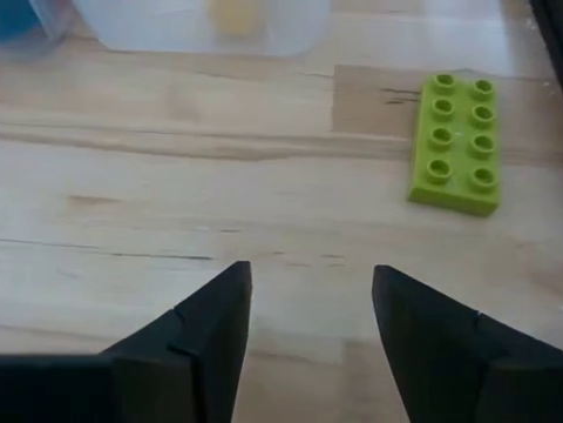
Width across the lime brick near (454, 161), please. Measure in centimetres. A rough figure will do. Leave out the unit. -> 3
